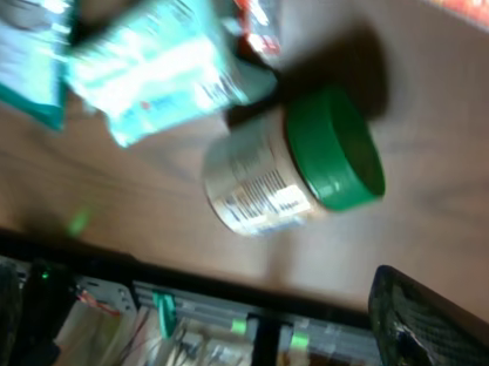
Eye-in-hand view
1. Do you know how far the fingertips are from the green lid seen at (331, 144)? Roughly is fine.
11 centimeters
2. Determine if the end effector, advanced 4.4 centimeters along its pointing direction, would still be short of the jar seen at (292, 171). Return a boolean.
true
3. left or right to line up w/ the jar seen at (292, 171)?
right
